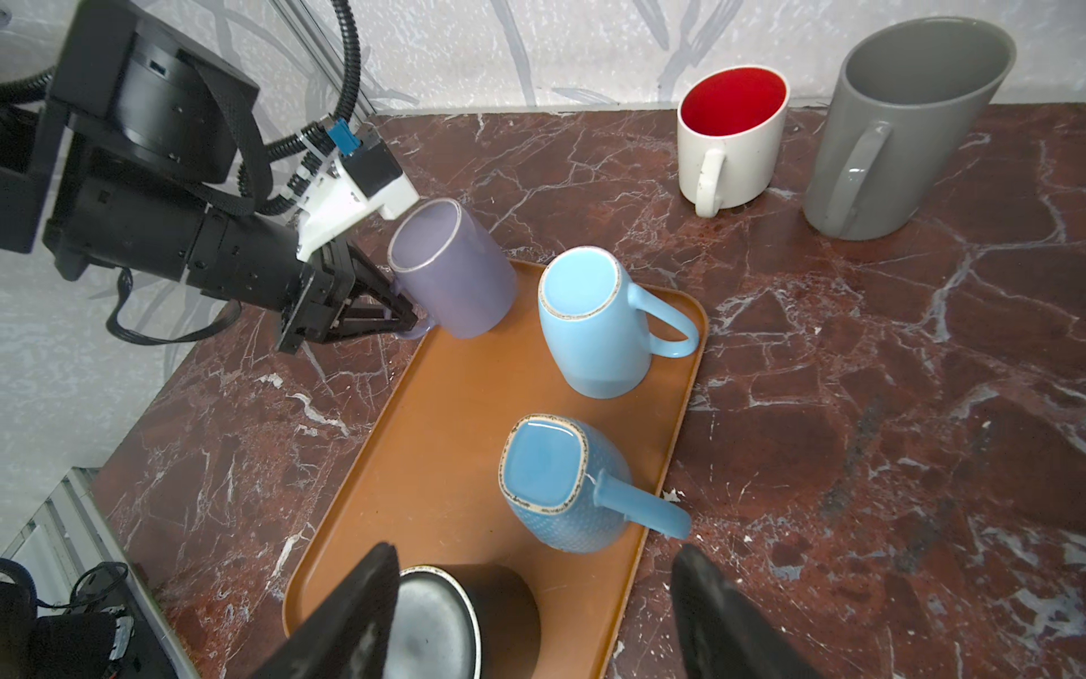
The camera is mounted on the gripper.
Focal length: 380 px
[request] Before the grasp: does the lilac ceramic mug at pixel (454, 272) fit within a 6 inches grip aperture? True or false?
[reply] True.
[request] Determine the distance from the white ceramic mug at pixel (733, 109) to the lilac ceramic mug at pixel (454, 272).
[reply] The distance is about 11.6 inches.
[request] What is the distance between the camera and the white ceramic mug at pixel (733, 109)?
[reply] Somewhere near 14.0 inches.
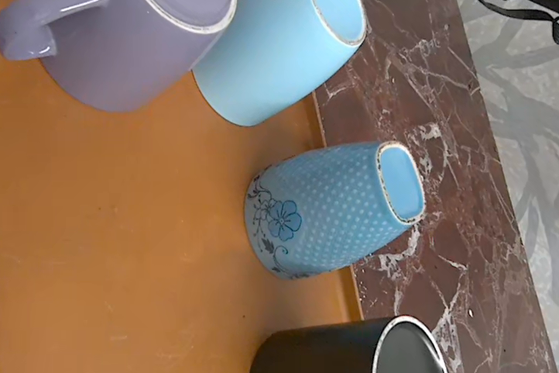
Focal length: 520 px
[request] What is the distance between the camera and the small blue flowered cup at pixel (329, 205)?
[reply] Somewhere near 12.7 inches.
